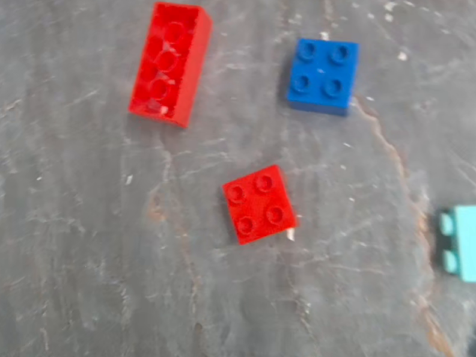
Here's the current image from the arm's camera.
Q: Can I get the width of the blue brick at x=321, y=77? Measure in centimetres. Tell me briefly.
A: The real width of the blue brick at x=321, y=77 is roughly 3.3 centimetres.
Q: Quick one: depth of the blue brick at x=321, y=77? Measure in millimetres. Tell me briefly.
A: The camera sees the blue brick at x=321, y=77 at a depth of 207 millimetres.
